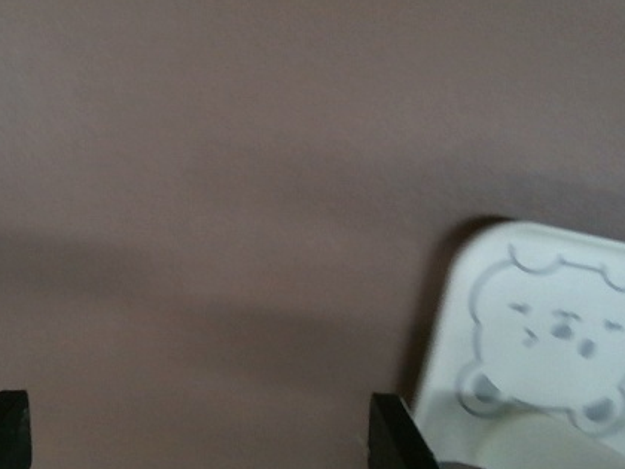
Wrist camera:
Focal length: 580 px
The Euclidean distance from the gripper fingertips to the tray at x=558, y=334 is 22 cm.
